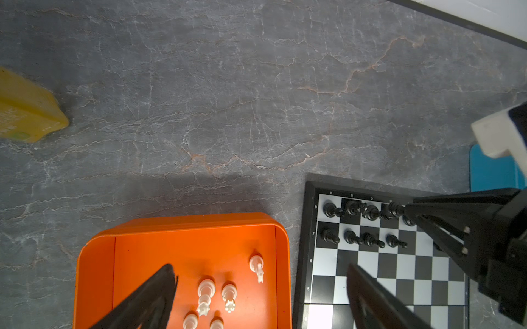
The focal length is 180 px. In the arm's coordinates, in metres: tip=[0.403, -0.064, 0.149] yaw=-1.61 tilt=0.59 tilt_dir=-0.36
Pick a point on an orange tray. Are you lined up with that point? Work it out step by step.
Orange tray: pixel (209, 244)
Spot straight below the gripper: (236, 221)
Error right in the picture ≈ -0.032 m
Error up in the picture ≈ -0.024 m
Picture right, in the arm's axes = (cos(yaw), sin(yaw)) = (cos(-1.61), sin(-1.61)) = (-0.039, -0.999)
Picture up, in the arm's axes = (-sin(yaw), cos(yaw)) = (0.999, -0.039)
Move = error right × picture right + error up × picture up = -0.032 × (-0.039, -0.999) + (-0.024) × (0.999, -0.039) = (-0.023, 0.033) m
Goal = tip + move = (0.403, -0.064) + (-0.023, 0.033) = (0.380, -0.031) m
Distance to move = √((-0.023)² + 0.033²) = 0.040 m
Lined up (within 0.02 m)? 0.040 ≥ 0.02, so no
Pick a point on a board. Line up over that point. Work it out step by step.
Board: pixel (418, 273)
Spot straight below the gripper: (236, 221)
Error right in the picture ≈ 0.259 m
Error up in the picture ≈ -0.076 m
Picture right, in the arm's axes = (cos(yaw), sin(yaw)) = (cos(-1.61), sin(-1.61)) = (-0.039, -0.999)
Picture up, in the arm's axes = (-sin(yaw), cos(yaw)) = (0.999, -0.039)
Move = error right × picture right + error up × picture up = 0.259 × (-0.039, -0.999) + (-0.076) × (0.999, -0.039) = (-0.086, -0.256) m
Goal = tip + move = (0.403, -0.064) + (-0.086, -0.256) = (0.317, -0.320) m
Distance to move = √((-0.086)² + (-0.256)²) = 0.270 m
Lined up before moving (within 0.02 m)? 0.270 ≥ 0.02, so no
